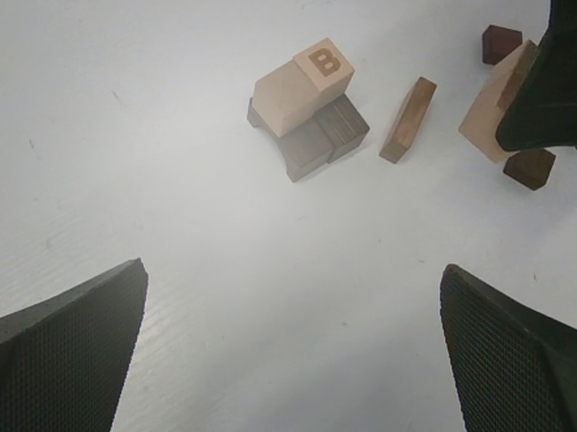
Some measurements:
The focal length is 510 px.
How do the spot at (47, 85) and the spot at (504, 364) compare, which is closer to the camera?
The spot at (504, 364)
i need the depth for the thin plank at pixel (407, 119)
35.8 cm
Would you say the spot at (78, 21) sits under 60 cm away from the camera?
Yes
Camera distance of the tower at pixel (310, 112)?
33.5 cm
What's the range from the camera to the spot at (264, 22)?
39.8 cm
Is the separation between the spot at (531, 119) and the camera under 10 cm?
No
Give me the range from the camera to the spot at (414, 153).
38.4 cm
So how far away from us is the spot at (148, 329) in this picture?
32.2 cm
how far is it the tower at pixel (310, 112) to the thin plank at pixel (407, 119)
7.4 cm
